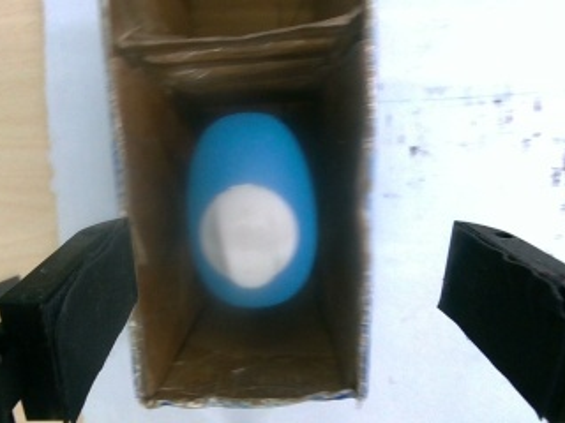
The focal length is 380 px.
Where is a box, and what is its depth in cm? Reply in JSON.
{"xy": [214, 57], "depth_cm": 18.4}
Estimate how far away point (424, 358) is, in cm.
32.7
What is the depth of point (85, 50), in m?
0.321
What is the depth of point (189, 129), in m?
0.260
